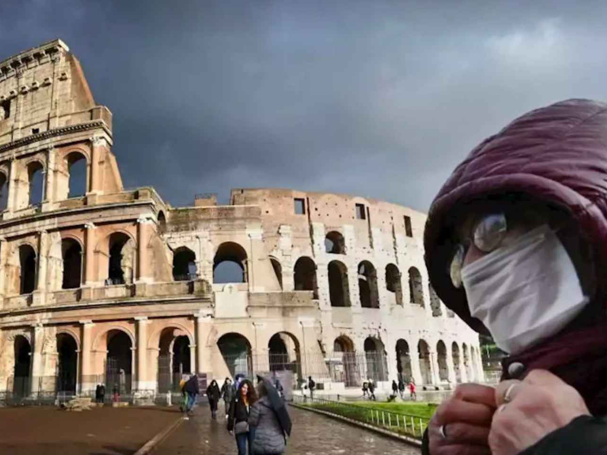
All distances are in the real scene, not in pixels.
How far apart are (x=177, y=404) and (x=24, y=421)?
7.06m

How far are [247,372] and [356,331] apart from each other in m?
6.80

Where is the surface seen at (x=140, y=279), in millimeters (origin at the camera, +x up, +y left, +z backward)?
(-2141, 6713, -21572)

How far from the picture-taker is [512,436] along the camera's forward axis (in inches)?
30.6

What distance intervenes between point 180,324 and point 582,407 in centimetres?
2143

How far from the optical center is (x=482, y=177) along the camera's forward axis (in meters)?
0.98

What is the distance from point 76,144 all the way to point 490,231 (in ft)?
83.9

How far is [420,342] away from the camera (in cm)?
3061

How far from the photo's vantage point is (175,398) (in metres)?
20.6

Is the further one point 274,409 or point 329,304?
point 329,304

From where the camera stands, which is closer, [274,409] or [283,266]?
[274,409]

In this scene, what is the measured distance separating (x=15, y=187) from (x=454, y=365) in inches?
1025

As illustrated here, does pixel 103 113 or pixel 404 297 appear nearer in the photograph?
pixel 103 113

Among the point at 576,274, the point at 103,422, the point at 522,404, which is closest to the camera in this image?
the point at 522,404

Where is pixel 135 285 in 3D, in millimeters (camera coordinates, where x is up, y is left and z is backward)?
(-2393, 6923, -21548)

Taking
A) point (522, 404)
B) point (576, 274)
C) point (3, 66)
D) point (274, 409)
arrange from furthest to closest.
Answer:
1. point (3, 66)
2. point (274, 409)
3. point (576, 274)
4. point (522, 404)

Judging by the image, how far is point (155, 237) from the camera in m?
22.6

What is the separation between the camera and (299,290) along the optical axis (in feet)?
92.5

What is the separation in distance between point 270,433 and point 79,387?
18143 mm

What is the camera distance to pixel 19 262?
23.8 m

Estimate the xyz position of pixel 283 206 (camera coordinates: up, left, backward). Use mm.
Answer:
(1120, 1088, -28214)

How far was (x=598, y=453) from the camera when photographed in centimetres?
66

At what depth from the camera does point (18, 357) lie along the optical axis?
82.5 ft
